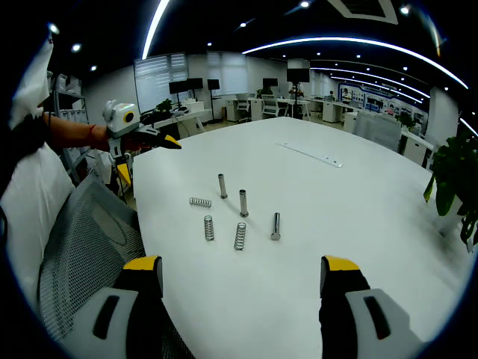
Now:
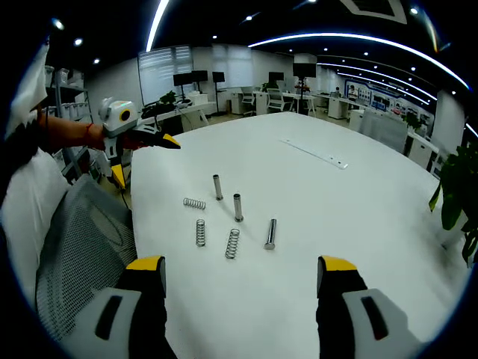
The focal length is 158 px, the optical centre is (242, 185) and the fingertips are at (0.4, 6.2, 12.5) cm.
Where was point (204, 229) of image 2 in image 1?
[212, 224]
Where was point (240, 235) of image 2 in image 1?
[246, 228]
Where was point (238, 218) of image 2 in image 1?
[244, 214]
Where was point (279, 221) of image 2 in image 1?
[282, 215]
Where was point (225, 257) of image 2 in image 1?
[234, 249]
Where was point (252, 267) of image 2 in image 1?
[258, 259]
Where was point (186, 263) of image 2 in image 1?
[195, 257]
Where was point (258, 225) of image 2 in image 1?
[262, 219]
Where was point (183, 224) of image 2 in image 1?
[190, 222]
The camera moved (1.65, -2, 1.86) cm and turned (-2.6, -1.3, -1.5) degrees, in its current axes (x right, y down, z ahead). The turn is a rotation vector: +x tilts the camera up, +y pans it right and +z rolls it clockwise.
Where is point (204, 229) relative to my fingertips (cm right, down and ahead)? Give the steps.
Same point in image 1: (212, 224)
Lens distortion: small
Corrected for the turn = (212, 224) rotated by (2.6, 1.3, 1.5) degrees = (215, 216)
Disparity in y = 216 - 229 = -13 px
Pixels from centre = 216 - 185 = 31 px
Depth = (focal length × move down - pixels from centre × move ahead) / disparity = (158 × (-2) - 31 × 1.86) / (-13) = (-316 - 57.66) / (-13) = -373.66 / (-13) = 28.7 cm
Right of the camera ≈ -7.3 cm
Down from the camera ≈ 8.4 cm
From the fingertips = (right, down, depth) - fingertips = (-7.3, 8.4, 28.7) - (0.4, 6.2, 12.5) = (-7.7, 2.2, 16.2) cm
Between the fingers? no
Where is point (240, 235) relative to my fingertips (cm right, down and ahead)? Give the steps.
Same point in image 1: (246, 228)
Lens distortion: small
Corrected for the turn = (246, 228) rotated by (2.6, 1.3, 1.5) degrees = (249, 221)
Disparity in y = 221 - 235 = -14 px
Pixels from centre = 221 - 185 = 36 px
Depth = (focal length × move down - pixels from centre × move ahead) / disparity = (158 × (-2) - 36 × 1.86) / (-14) = (-316 - 66.96) / (-14) = -382.96 / (-14) = 27.4 cm
Right of the camera ≈ -0.4 cm
Down from the camera ≈ 9.0 cm
From the fingertips = (right, down, depth) - fingertips = (-0.4, 9.0, 27.4) - (0.4, 6.2, 12.5) = (-0.8, 2.8, 14.9) cm
Between the fingers? no
